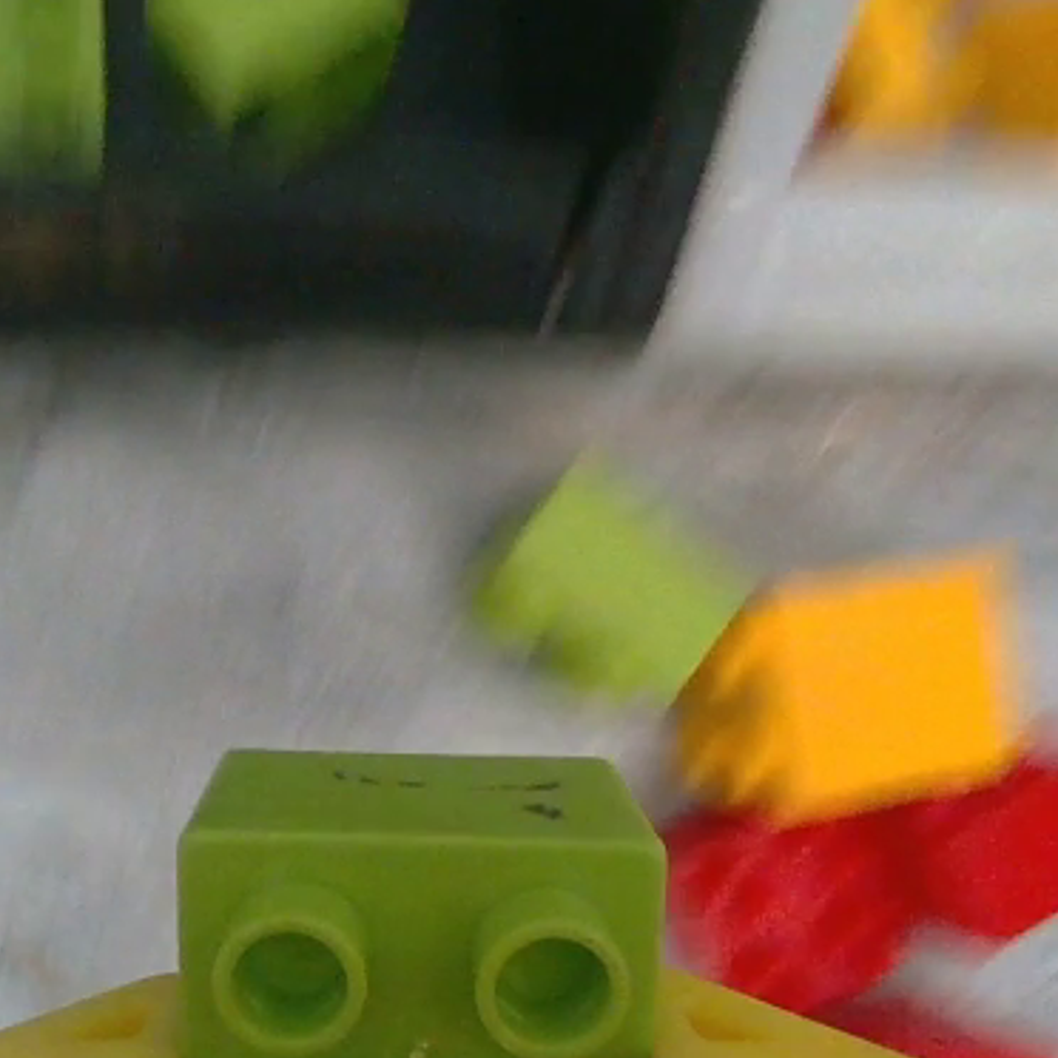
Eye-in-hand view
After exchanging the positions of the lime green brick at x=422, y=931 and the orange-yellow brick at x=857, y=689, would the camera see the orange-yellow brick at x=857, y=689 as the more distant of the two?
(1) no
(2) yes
(1) no
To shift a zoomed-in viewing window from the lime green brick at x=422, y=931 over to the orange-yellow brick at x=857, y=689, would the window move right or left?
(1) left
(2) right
(2) right
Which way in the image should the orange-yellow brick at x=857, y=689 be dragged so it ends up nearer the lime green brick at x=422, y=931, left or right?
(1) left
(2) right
(1) left
